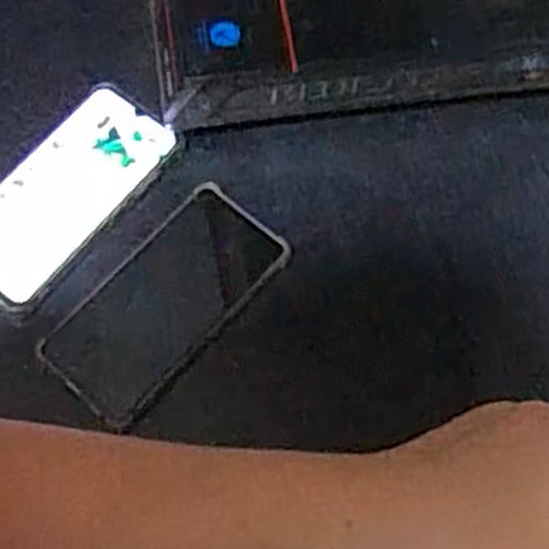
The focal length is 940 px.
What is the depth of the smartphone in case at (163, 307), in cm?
59.0
